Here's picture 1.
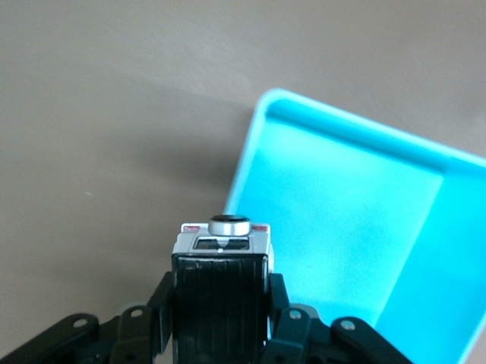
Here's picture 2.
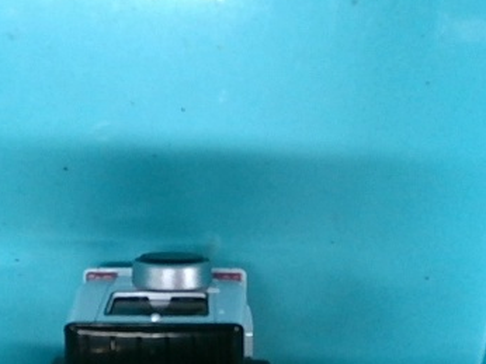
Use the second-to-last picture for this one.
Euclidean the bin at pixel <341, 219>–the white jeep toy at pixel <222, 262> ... 0.23 meters
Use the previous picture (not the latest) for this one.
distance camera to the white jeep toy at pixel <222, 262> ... 0.13 meters
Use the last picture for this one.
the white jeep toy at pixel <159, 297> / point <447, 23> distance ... 0.13 meters
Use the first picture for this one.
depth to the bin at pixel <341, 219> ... 0.32 meters
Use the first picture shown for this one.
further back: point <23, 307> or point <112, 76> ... point <23, 307>
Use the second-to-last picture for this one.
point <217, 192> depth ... 0.31 meters
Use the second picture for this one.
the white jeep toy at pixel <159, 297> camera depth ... 0.14 meters
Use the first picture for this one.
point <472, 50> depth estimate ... 0.29 meters
